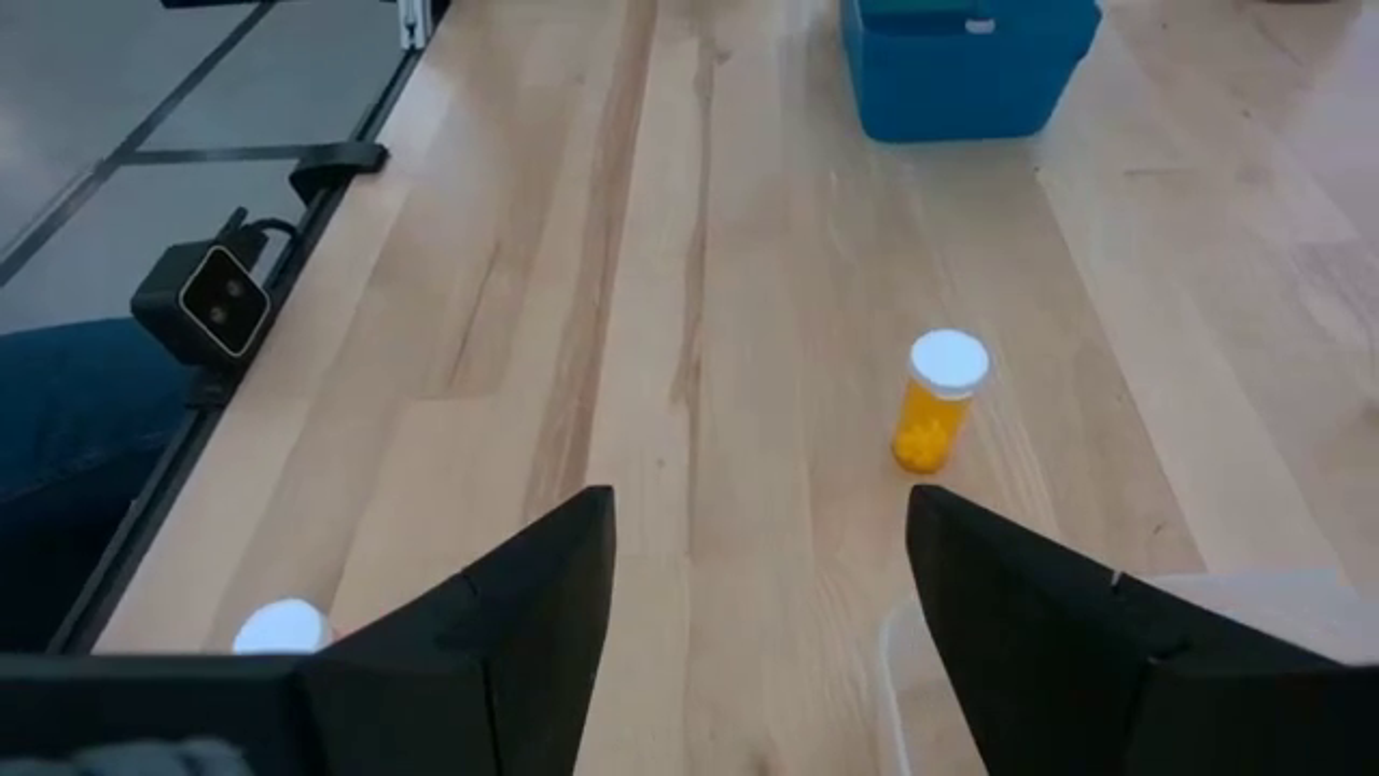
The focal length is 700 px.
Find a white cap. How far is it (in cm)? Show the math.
Location: (951, 363)
Endpoints: (910, 364), (987, 364)
Size in the image = 987 − 910 = 77 px
Real size ≈ 2.6 cm
Distance = focal length × real size ÷ size in the image = 700 × 2.6 ÷ 77 = 23.6 cm
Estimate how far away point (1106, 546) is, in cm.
25.7
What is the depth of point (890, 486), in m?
0.280
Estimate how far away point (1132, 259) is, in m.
0.345
